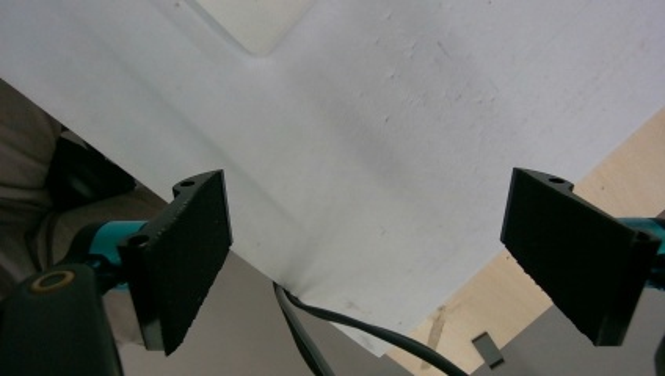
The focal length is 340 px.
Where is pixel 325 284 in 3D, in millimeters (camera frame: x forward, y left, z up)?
(313, 5, -88)

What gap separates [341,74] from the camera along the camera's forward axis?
0.855 ft

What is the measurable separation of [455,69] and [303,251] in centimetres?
19.7

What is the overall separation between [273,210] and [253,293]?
874 mm

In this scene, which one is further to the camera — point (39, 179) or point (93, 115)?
point (39, 179)

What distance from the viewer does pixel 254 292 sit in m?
1.077

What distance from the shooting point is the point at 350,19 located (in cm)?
25.0

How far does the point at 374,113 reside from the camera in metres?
0.272

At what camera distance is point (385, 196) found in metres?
0.295

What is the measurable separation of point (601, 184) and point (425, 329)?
9.01 inches

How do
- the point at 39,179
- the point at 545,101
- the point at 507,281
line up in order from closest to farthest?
the point at 545,101 < the point at 507,281 < the point at 39,179

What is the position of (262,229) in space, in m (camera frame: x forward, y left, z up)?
(0.290, 0.058, -0.035)

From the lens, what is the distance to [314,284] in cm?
31.1

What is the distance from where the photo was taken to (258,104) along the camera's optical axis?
0.852 ft

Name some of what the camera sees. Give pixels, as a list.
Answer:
- dark cable (345, 321)

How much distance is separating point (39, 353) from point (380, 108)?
0.833 ft

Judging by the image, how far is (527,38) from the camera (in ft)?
0.883
